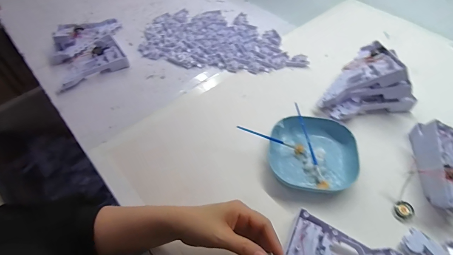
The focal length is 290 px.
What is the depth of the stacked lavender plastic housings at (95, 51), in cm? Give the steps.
Edges: (51, 62), (120, 48)
Physical size parallel to the image plane ≈ 17.2 cm
Apparent size = √((120 - 51)² + (62 - 48)²) = 70 px
Depth = focal length · physical size / apparent size = 290 · 17.2 / 70 = 71.3 cm
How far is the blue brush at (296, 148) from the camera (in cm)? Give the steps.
Edges: (237, 128), (304, 149)
Physical size parallel to the image plane ≈ 12.0 cm
Apparent size = √((304 - 237)² + (149 - 128)²) = 70 px
Depth = focal length · physical size / apparent size = 290 · 12.0 / 70 = 49.7 cm
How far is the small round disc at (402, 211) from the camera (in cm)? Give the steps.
Edges: (393, 210), (414, 210)
Physical size parallel to the image plane ≈ 3.1 cm
Apparent size = 414 - 393 = 21 px
Depth = focal length · physical size / apparent size = 290 · 3.1 / 21 = 42.8 cm
